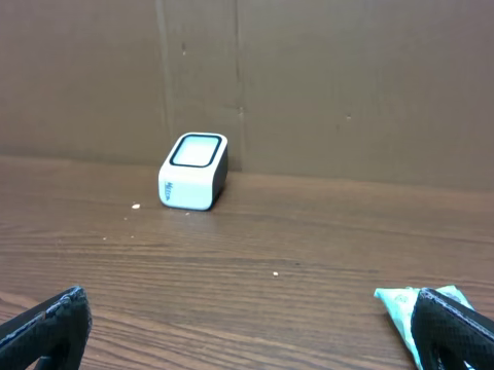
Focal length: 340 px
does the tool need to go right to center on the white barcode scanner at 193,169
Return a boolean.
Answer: false
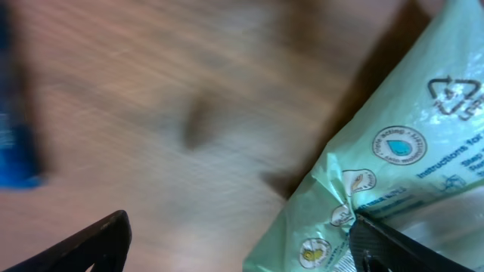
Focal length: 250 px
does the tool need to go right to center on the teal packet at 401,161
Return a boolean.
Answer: true
